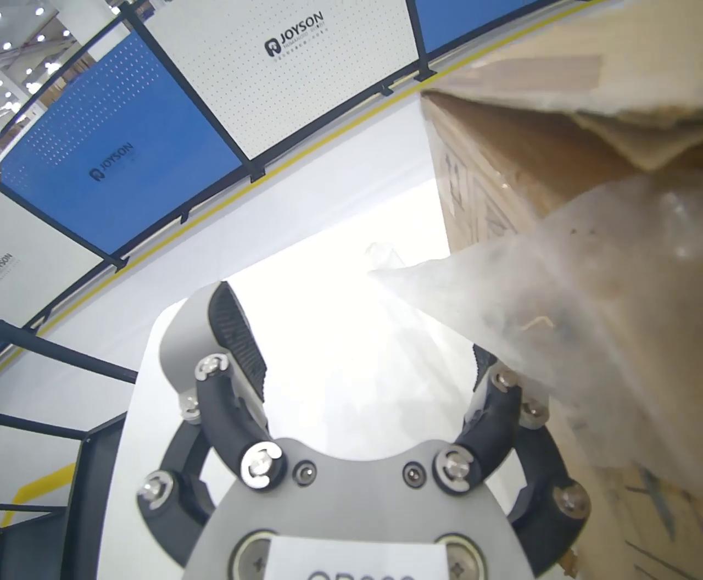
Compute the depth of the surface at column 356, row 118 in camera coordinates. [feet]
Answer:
6.4 feet
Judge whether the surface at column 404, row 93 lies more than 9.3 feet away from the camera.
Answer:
no
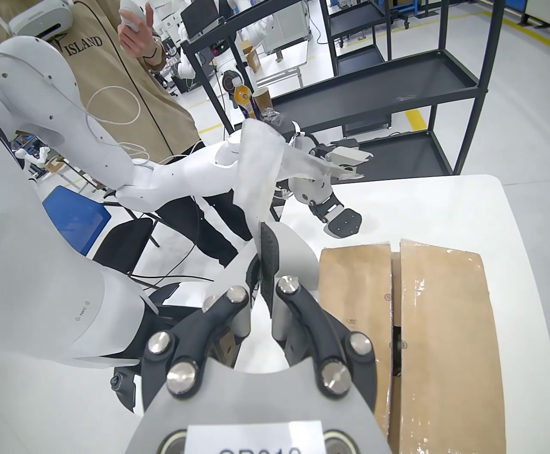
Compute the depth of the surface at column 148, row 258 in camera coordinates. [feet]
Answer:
5.4 feet
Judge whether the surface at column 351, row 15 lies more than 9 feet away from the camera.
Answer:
no
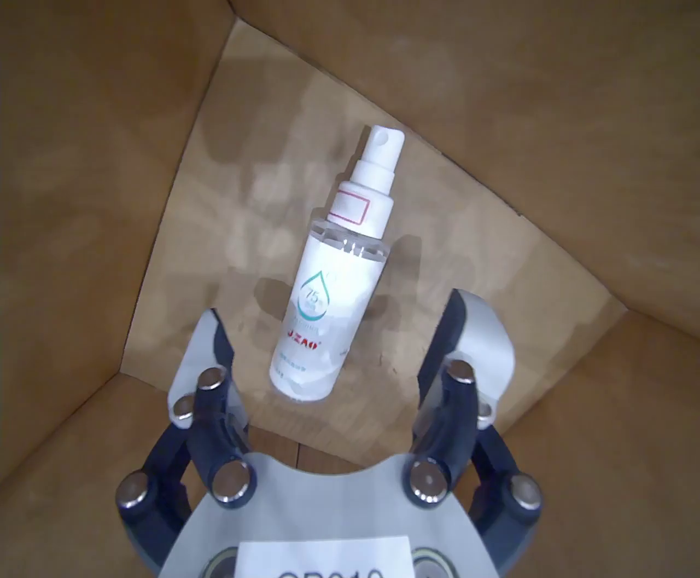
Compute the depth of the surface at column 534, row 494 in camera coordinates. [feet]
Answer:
0.2 feet
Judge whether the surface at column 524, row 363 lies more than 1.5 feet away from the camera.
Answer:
no
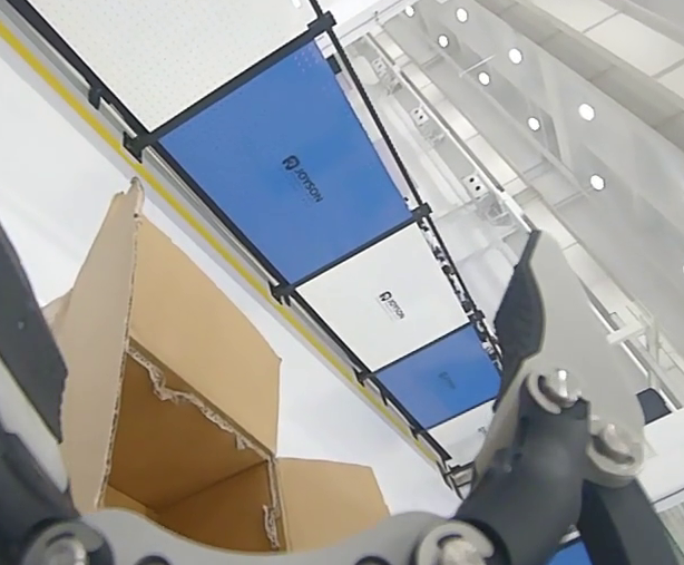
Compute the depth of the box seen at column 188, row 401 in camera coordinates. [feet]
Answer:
1.6 feet
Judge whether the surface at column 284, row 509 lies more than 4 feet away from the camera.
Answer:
no
